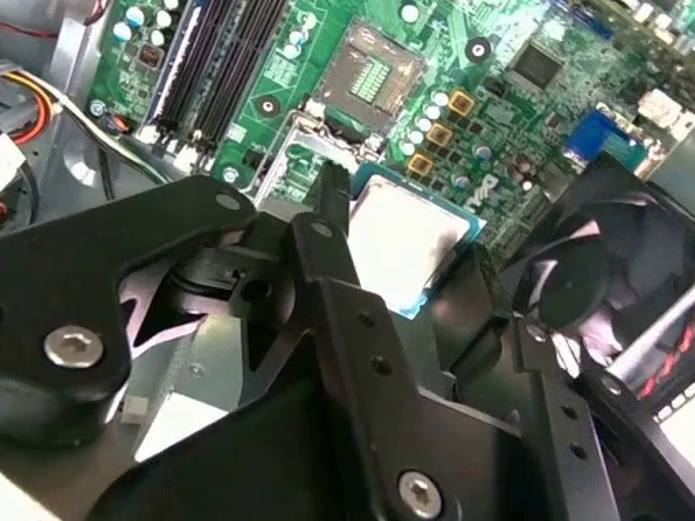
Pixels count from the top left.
What distance separates the cpu @ (393, 237) from the camera? A rough figure will do.
149 millimetres from the camera.
Is the open socket @ (371, 71) further back in the scene than the black fan @ (606, 296)? (yes/no)
Yes.
What's the 3D distance the open socket @ (371, 71) to the cpu @ (393, 237)? A rough figure will do.
Around 142 millimetres.
How far away from the viewer does the spot at pixel (322, 144) sit? A rough figure will do.
Close to 276 millimetres.
Is the separation between the spot at pixel (148, 287) and the camera under 50 millimetres? (yes/no)
No.
Estimate the distance between the camera and the spot at pixel (385, 44). A rough figure will do.
About 256 millimetres from the camera.
The spot at pixel (650, 350) and the spot at pixel (587, 343): which is further from the camera?
The spot at pixel (587, 343) is the more distant one.
